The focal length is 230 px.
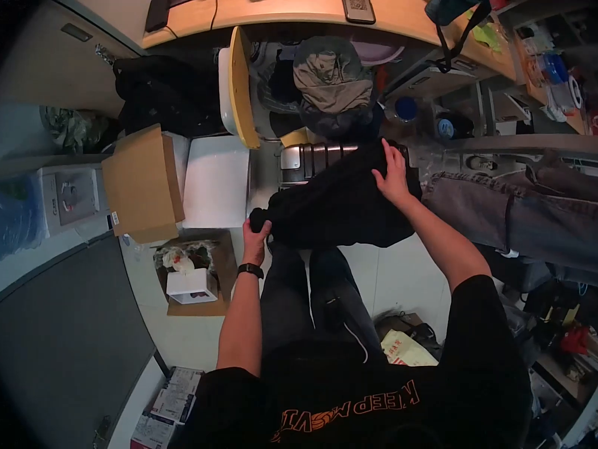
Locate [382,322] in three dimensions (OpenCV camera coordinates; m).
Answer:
(0.579, 0.693, 1.440)

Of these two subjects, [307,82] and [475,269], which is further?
[307,82]

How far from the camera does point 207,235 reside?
1.077m

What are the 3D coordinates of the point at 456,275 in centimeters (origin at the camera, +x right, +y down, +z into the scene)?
(26.1, 8.7, 31.2)

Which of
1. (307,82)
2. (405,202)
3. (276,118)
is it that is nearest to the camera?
(405,202)

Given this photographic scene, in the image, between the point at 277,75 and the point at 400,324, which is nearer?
the point at 277,75

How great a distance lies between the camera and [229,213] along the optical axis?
933 millimetres

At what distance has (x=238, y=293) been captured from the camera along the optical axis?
47.9cm

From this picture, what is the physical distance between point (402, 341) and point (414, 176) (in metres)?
1.088

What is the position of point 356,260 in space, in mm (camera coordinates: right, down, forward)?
(362, 231, 1419)

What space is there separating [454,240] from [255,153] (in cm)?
111.5

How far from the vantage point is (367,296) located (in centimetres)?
144.4

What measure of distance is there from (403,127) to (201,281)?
4.208 ft

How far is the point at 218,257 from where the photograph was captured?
1.063 m

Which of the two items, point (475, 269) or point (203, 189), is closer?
point (475, 269)

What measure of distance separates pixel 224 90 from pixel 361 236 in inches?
22.60

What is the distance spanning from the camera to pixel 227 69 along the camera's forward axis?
1.457 ft

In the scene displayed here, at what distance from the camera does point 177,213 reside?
75.4 centimetres

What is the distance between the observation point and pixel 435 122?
3.424 feet

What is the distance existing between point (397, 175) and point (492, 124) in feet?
2.628

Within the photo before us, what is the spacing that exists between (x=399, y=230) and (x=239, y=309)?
1.727 ft

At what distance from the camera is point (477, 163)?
46.57 inches

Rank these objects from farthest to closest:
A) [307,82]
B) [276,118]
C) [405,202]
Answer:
1. [276,118]
2. [307,82]
3. [405,202]
